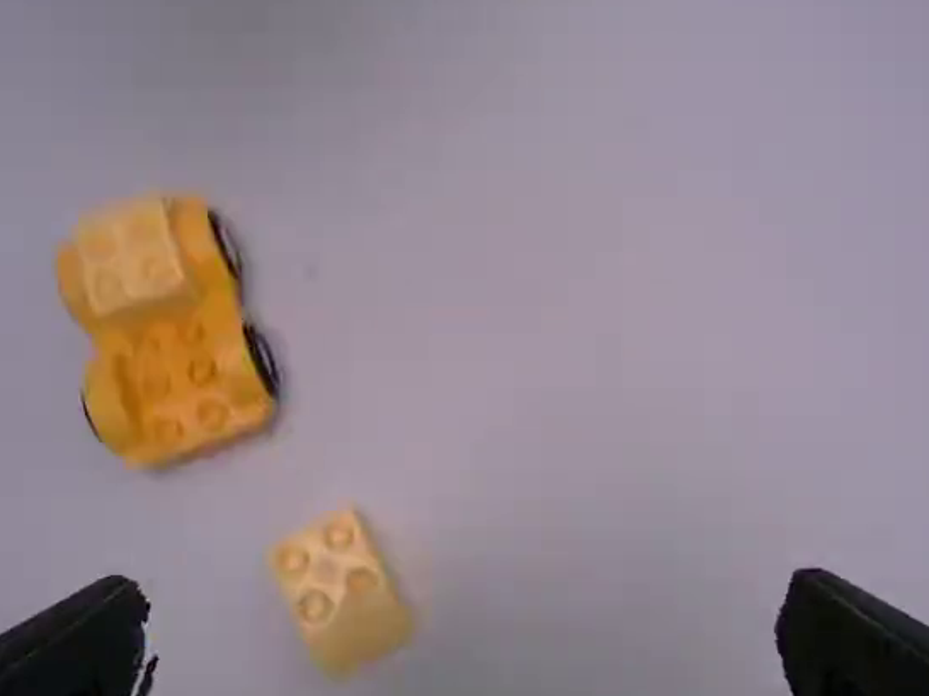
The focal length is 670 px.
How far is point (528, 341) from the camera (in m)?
0.265
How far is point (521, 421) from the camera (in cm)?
25.5
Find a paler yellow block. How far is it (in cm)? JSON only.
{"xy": [351, 616], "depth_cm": 22.0}
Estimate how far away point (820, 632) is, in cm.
8.5
